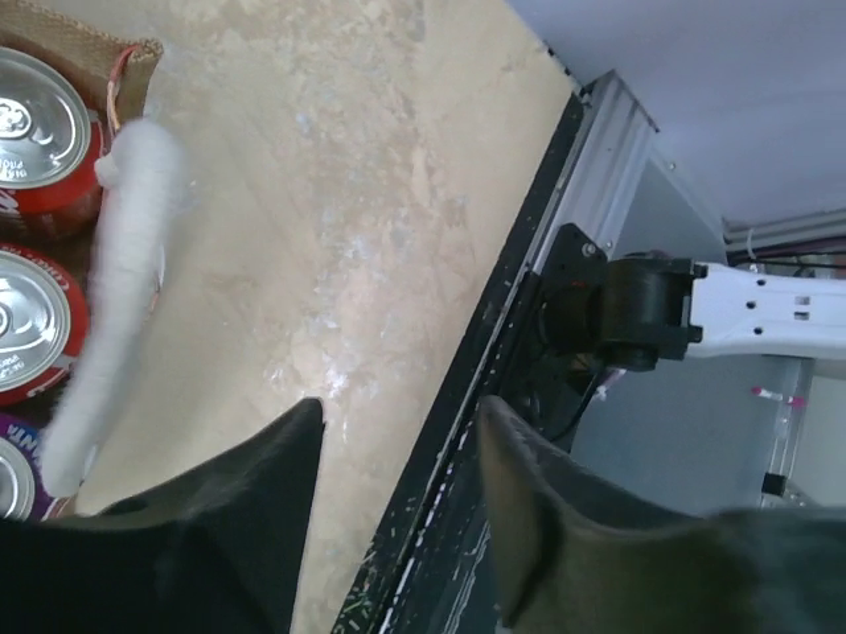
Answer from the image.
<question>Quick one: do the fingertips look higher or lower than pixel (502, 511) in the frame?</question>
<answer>In the frame, the fingertips appear higher than pixel (502, 511).</answer>
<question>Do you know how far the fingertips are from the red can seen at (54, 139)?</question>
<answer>The fingertips are 178 mm from the red can seen at (54, 139).</answer>
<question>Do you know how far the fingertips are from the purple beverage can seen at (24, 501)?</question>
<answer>The fingertips are 158 mm from the purple beverage can seen at (24, 501).</answer>
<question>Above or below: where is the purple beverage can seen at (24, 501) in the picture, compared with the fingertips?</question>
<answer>The purple beverage can seen at (24, 501) appears below the fingertips in the picture.</answer>
